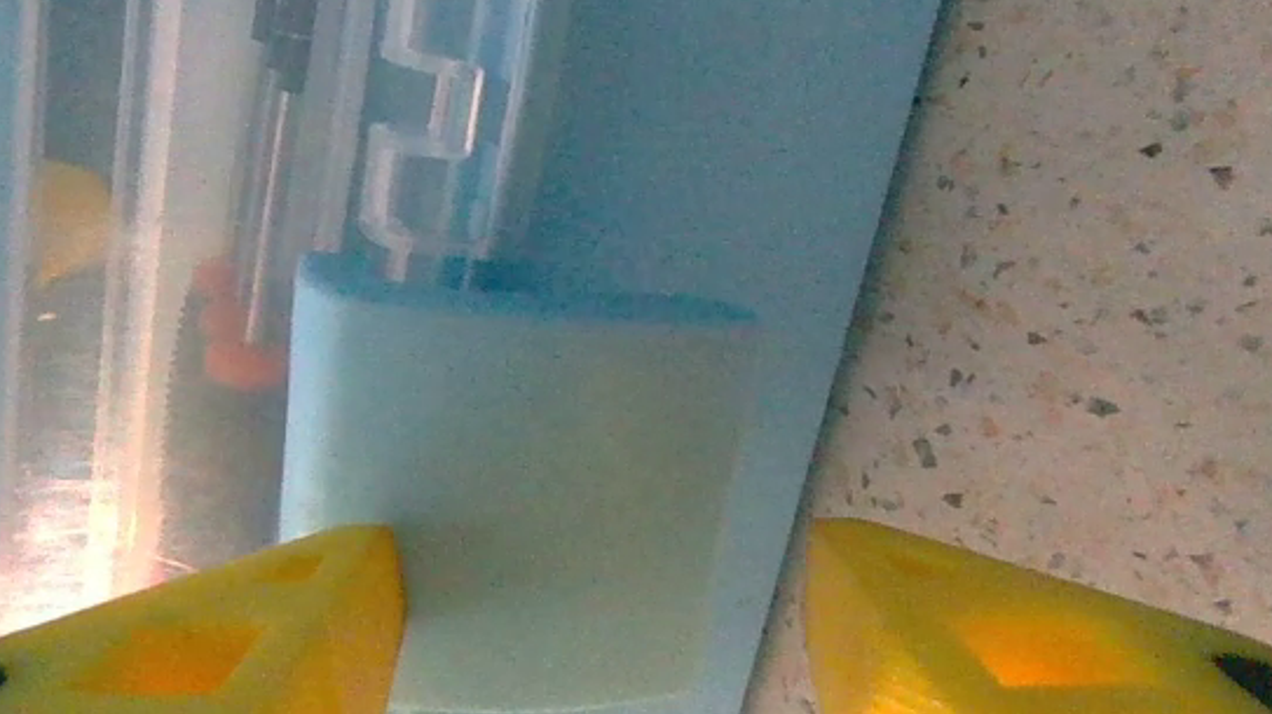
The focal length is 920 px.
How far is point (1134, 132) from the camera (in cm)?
11.1
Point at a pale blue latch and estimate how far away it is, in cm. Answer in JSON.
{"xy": [537, 476], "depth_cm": 9.2}
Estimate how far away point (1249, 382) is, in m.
0.10
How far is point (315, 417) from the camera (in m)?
0.09
